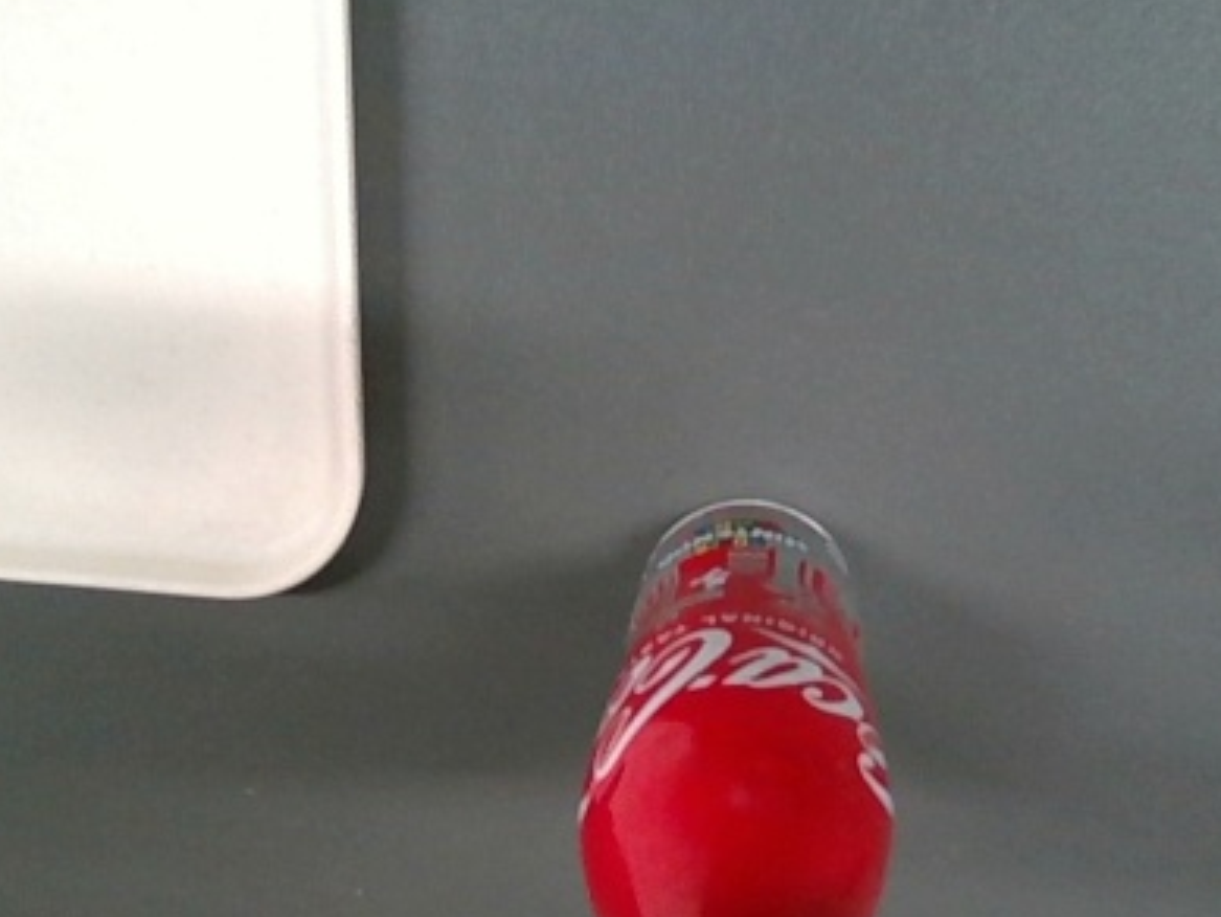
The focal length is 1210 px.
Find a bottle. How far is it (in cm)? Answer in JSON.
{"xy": [732, 824], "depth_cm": 16.5}
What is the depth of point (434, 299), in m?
0.266
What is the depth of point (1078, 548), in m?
0.287
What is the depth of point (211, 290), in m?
0.264
